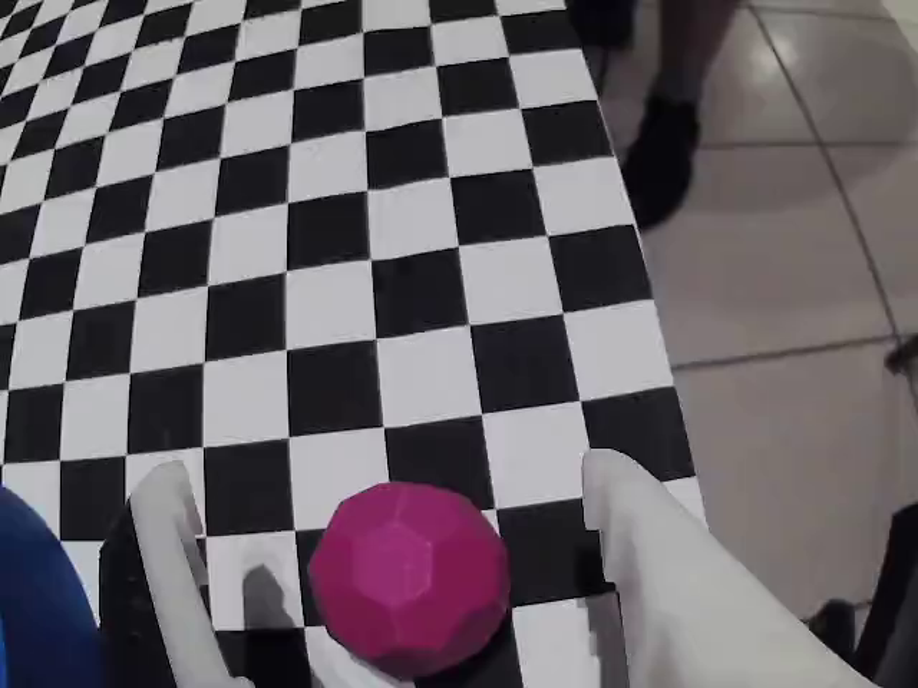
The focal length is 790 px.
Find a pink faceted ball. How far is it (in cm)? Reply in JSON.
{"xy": [408, 572], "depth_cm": 11.3}
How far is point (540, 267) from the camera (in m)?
0.175
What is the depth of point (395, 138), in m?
0.192
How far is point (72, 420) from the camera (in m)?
0.156
